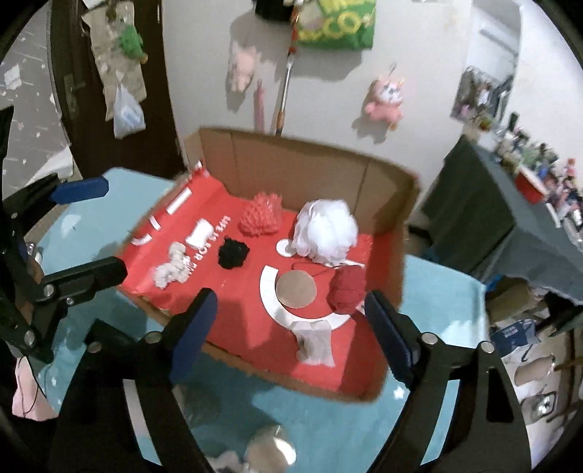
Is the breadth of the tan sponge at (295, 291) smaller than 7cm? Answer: Yes
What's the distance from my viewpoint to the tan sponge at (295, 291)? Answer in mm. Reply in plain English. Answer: The range from the camera to the tan sponge at (295, 291) is 283mm.
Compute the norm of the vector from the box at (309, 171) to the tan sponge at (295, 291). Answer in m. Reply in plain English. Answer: From the box at (309, 171) to the tan sponge at (295, 291) it is 0.171m.
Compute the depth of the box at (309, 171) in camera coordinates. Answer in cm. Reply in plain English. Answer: The box at (309, 171) sits 32.1cm from the camera.
